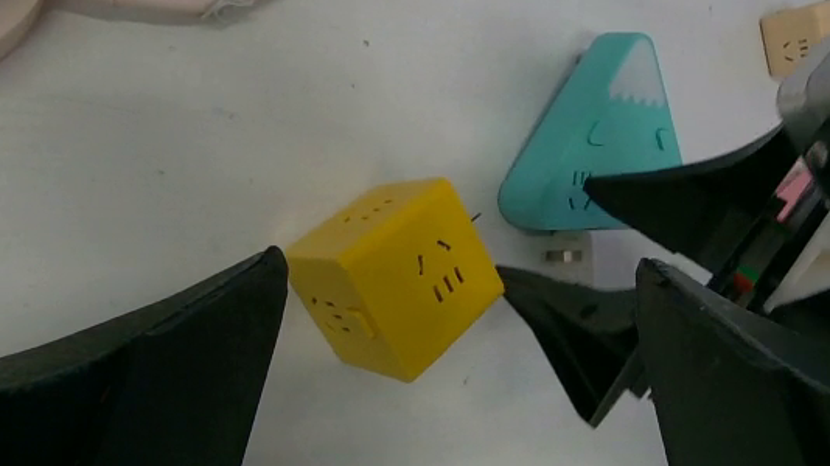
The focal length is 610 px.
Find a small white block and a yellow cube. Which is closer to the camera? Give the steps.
Small white block: at (566, 253), depth ≈ 35.3 cm
Yellow cube: at (394, 295), depth ≈ 22.6 cm
Compare the depths: 22.6 < 35.3
Answer: yellow cube
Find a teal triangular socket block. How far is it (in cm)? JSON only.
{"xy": [596, 154], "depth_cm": 34.2}
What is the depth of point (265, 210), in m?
0.255
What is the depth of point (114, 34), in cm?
22.1
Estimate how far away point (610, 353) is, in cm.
22.9
